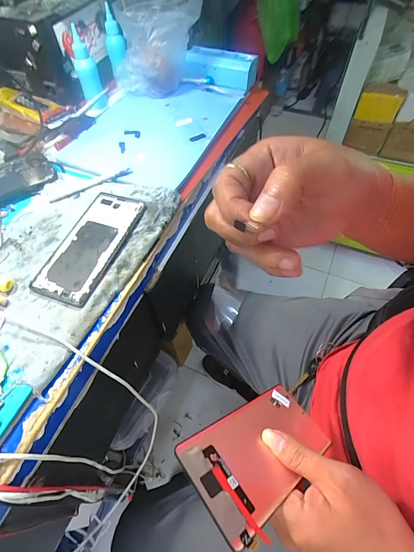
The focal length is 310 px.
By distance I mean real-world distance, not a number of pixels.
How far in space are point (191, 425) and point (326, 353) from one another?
2.205 feet

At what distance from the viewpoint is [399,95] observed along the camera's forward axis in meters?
0.90

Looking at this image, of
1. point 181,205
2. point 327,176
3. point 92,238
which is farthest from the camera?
point 181,205

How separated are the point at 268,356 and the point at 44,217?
417 mm

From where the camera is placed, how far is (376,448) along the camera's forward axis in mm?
284

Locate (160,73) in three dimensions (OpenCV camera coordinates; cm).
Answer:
(-7.9, -34.2, 52.6)

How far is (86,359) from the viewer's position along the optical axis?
12.36 inches

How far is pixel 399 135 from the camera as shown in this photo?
963 mm

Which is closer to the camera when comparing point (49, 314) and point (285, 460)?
point (285, 460)

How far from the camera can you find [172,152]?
492 mm

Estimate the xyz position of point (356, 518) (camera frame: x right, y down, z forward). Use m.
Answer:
(0.105, 0.170, 0.215)

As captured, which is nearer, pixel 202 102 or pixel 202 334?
pixel 202 102

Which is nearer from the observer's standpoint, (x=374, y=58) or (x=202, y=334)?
(x=202, y=334)

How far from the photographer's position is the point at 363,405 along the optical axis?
0.32 meters

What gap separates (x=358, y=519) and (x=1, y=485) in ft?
0.93

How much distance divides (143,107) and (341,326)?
51.2 centimetres

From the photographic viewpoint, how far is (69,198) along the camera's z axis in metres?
0.43

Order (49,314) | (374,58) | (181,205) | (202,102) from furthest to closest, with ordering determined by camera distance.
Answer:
(374,58), (202,102), (181,205), (49,314)

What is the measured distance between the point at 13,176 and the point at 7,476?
38.1 centimetres

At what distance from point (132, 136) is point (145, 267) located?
0.26 metres

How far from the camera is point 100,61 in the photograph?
57.1 centimetres

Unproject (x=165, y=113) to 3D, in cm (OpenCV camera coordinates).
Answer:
(-7.1, -27.6, 52.7)

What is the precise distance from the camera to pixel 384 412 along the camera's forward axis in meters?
0.29
